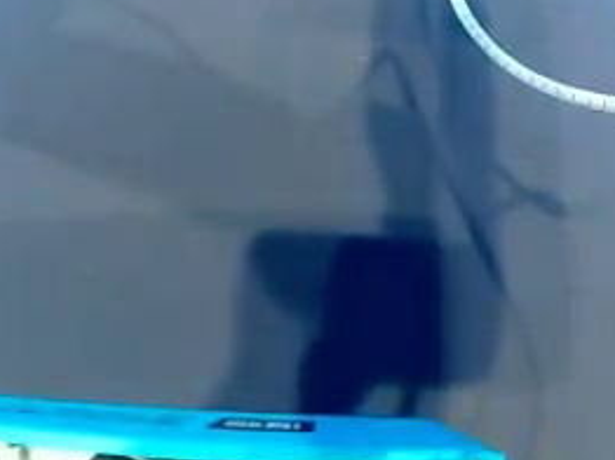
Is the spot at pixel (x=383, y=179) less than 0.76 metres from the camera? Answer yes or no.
Yes.

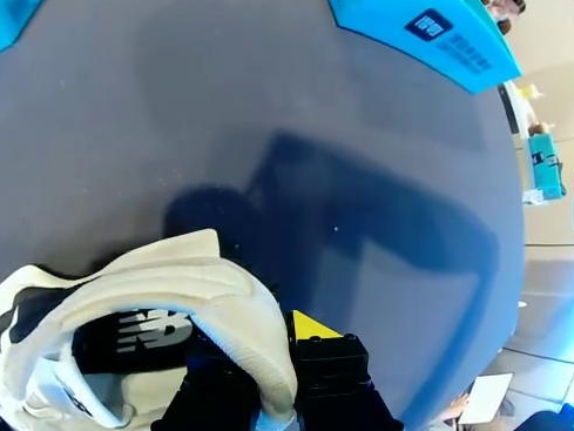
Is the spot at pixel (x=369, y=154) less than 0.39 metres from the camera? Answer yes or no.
Yes.

